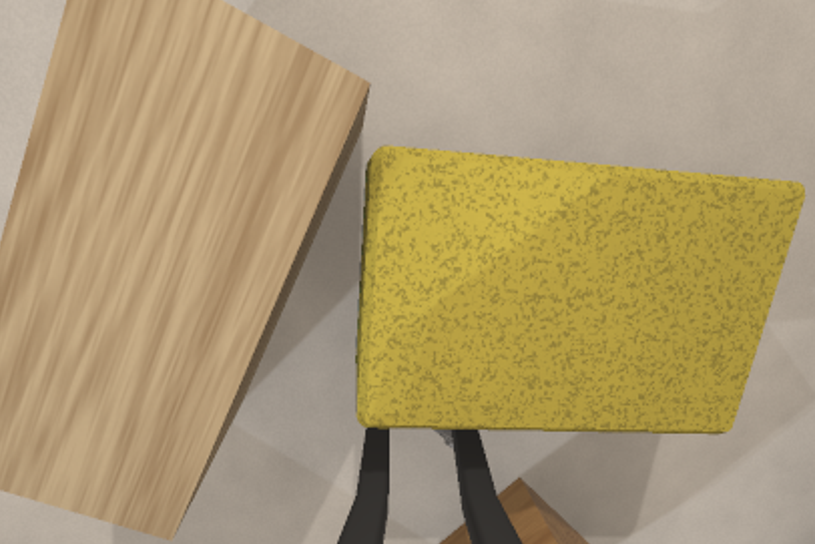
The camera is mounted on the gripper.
Lateral offset, tool tip to the block near column 147, row 243?
left: 4.7 cm
How far from the camera would you say the sponge near column 563, row 294 is?
about 9.8 cm
Check whether the sponge near column 563, row 294 lies right of the TCP. Return a boolean.
true
what depth is the block near column 147, row 243 at
about 6.9 cm
